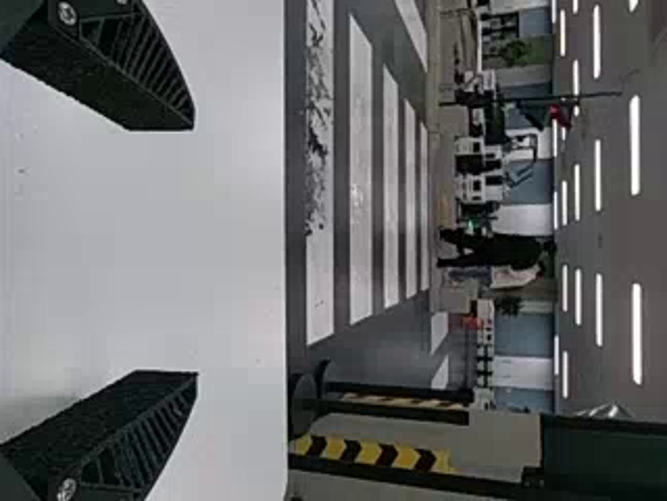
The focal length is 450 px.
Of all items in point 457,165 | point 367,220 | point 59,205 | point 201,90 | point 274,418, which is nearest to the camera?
point 59,205

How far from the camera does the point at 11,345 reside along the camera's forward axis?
0.312 metres

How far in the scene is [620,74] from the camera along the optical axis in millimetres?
6214

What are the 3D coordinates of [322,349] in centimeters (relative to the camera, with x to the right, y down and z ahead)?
(-6.5, 60.4, 277.1)

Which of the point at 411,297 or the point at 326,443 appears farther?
the point at 411,297

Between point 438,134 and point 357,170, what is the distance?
148.10 inches

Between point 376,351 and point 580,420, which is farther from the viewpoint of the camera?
point 376,351

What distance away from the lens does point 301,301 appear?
249.5 cm

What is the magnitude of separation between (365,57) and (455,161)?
5.730 m

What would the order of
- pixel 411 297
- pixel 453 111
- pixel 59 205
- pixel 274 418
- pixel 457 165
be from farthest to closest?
pixel 457 165 → pixel 453 111 → pixel 411 297 → pixel 274 418 → pixel 59 205

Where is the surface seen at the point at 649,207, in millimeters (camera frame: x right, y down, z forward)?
(3690, -499, 5020)

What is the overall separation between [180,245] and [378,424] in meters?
2.411

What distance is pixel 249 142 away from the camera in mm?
582

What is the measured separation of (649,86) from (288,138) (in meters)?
4.875

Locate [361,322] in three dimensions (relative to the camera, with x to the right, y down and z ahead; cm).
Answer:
(22.1, 55.4, 348.3)

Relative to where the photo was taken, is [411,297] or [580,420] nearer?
[580,420]

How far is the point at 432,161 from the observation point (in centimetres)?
654.4

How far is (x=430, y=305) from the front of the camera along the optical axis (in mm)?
6528

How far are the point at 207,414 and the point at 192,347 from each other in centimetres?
8.1

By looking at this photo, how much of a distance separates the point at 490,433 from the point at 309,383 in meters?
1.041

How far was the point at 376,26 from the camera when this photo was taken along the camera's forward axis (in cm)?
382.0

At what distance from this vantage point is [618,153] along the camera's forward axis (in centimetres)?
631.1

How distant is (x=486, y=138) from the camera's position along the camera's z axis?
9.461 m
